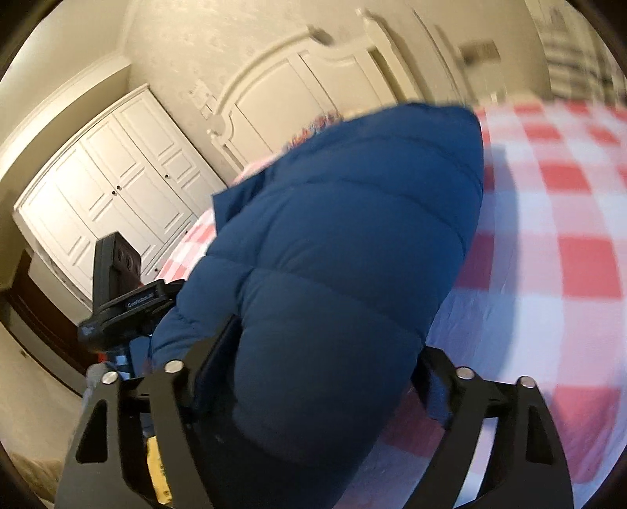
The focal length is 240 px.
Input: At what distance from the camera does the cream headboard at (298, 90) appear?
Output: 42.3 inches
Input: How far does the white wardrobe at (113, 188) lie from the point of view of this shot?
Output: 55.8 inches
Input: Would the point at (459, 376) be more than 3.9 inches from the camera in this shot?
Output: Nope
